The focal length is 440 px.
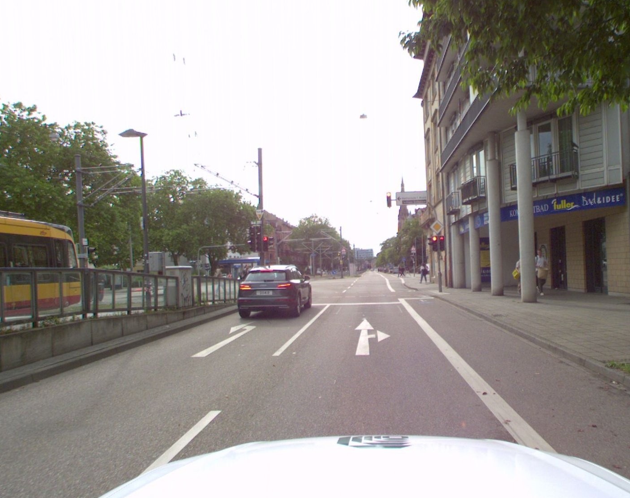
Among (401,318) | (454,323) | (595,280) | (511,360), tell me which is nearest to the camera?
(511,360)

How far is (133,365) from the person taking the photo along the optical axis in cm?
739

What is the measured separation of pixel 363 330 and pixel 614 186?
449 inches

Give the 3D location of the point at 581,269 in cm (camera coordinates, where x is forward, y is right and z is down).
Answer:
(1728, 1137, 85)

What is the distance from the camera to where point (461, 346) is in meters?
7.76

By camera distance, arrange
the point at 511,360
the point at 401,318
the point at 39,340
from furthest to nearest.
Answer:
the point at 401,318
the point at 39,340
the point at 511,360

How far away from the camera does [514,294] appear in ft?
57.5

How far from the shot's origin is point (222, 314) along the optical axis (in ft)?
47.0

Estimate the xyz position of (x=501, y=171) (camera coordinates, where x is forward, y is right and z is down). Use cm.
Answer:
(1801, 806, -328)

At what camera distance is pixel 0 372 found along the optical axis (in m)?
6.62

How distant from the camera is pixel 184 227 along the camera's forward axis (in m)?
83.0

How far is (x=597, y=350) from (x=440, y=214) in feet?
73.8

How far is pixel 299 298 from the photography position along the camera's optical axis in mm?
14066

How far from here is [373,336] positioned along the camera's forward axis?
30.7 ft

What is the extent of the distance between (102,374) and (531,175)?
13561 mm

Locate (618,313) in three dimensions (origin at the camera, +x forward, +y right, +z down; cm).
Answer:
(997, 760, 159)

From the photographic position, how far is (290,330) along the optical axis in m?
10.7

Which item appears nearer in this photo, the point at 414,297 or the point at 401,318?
the point at 401,318

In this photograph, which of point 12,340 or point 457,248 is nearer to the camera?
point 12,340

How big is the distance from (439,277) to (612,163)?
652 inches

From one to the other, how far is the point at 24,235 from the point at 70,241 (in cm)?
257

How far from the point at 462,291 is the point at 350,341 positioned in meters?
15.1

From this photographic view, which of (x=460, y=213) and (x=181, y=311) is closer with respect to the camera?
(x=181, y=311)
